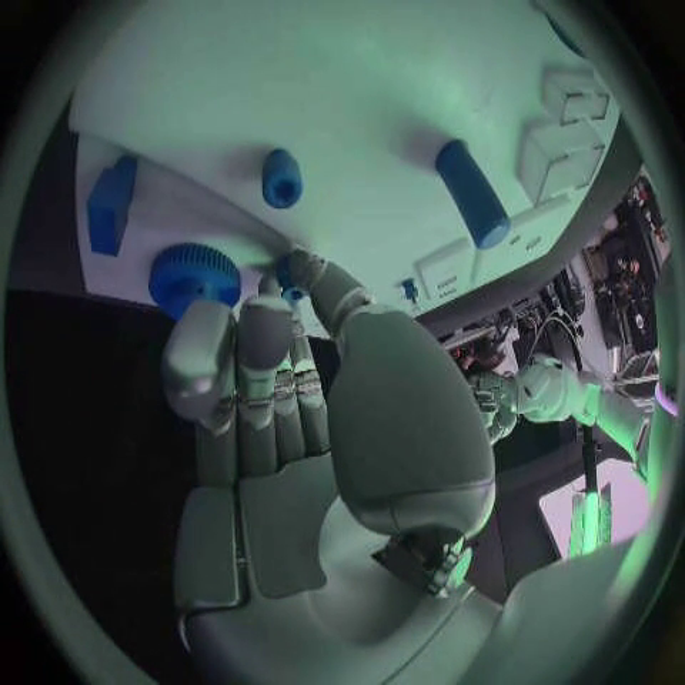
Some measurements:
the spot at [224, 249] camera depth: 0.09 m
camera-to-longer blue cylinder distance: 0.05 m
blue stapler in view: no
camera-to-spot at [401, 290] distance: 0.21 m
